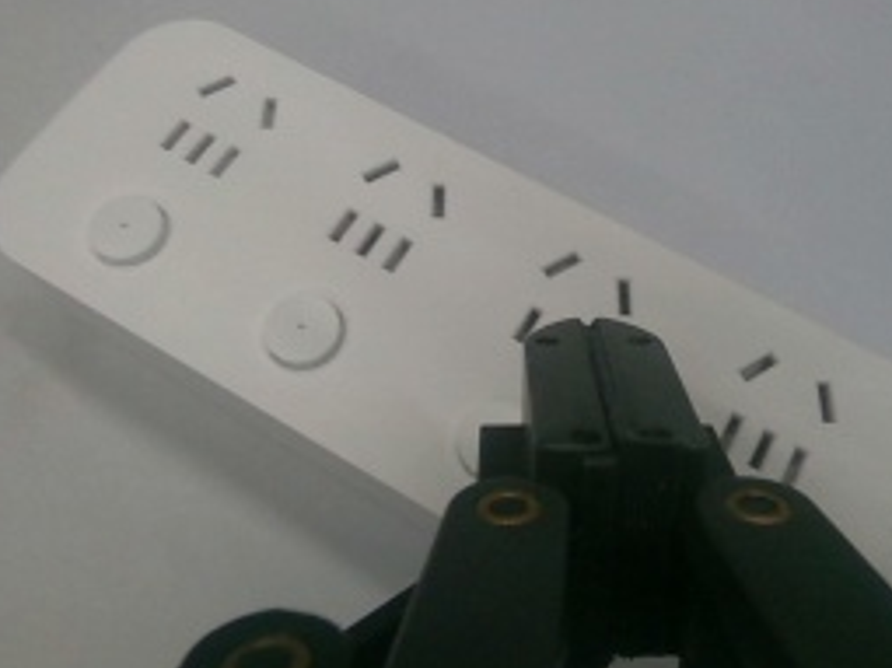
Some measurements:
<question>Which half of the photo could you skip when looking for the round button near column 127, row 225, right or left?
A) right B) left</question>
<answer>A</answer>
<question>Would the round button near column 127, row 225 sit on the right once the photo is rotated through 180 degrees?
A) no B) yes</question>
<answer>B</answer>
